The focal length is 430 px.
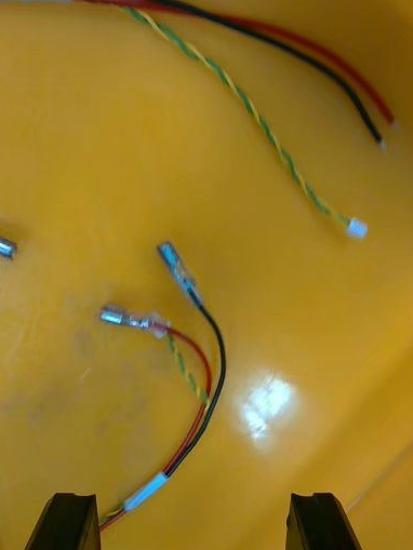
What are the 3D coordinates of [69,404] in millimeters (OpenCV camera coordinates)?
(-51, 48, 155)

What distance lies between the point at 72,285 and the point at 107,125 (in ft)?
0.17

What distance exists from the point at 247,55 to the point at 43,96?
58 mm

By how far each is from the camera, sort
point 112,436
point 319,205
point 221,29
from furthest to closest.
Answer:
point 112,436, point 319,205, point 221,29

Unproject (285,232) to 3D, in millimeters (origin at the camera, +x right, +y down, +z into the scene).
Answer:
(27, -14, 145)

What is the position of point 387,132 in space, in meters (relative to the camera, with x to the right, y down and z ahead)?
(0.057, -0.045, 0.139)

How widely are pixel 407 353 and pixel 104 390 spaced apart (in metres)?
0.12

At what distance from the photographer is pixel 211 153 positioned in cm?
13.1

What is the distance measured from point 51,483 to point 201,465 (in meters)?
0.06

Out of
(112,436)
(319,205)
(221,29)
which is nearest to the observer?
(221,29)

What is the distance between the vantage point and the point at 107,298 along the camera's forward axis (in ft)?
0.47

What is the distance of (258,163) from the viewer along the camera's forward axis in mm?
135

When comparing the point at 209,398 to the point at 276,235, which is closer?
the point at 276,235

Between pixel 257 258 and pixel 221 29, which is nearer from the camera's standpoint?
pixel 221 29

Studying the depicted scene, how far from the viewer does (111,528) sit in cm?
18.2

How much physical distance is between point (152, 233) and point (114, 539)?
0.14m

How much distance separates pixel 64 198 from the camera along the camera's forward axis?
0.13m

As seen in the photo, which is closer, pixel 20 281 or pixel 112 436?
pixel 20 281

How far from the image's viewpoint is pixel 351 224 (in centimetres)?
14.1

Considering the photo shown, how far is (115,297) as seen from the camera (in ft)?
0.47

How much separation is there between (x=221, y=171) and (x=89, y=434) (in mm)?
110

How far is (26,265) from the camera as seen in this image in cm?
13.3

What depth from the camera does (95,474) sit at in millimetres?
169
